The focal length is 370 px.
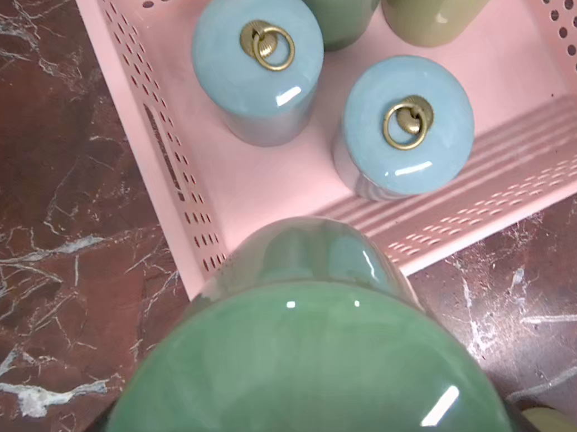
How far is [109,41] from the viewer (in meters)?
0.228

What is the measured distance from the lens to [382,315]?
65 mm

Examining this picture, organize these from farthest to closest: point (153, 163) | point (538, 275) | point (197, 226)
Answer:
point (538, 275)
point (197, 226)
point (153, 163)

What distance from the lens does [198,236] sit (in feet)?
0.807

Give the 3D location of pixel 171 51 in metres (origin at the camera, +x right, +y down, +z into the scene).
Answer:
(-0.096, -0.128, 0.306)

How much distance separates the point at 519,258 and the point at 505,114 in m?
0.113

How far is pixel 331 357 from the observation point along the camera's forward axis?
65 millimetres

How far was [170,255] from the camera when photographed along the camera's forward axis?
1.006 ft

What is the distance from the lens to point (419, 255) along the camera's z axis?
222mm

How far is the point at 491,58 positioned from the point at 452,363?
31.7 cm

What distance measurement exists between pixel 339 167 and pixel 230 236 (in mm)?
101

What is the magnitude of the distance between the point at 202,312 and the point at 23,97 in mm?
333

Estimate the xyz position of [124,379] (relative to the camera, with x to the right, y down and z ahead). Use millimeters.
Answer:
(-126, 117, 305)

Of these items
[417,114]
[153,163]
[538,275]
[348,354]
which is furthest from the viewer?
[538,275]

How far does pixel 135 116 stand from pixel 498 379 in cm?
32.2

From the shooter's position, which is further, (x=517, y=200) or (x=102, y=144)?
(x=102, y=144)

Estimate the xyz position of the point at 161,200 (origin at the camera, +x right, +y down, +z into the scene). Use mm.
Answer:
(-74, -9, 225)

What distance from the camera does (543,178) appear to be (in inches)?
10.23

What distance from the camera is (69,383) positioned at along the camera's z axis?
1.002ft

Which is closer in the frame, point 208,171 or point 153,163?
point 153,163

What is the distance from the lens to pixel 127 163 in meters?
0.310

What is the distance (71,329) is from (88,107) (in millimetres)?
167

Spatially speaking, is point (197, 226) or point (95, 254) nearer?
point (197, 226)
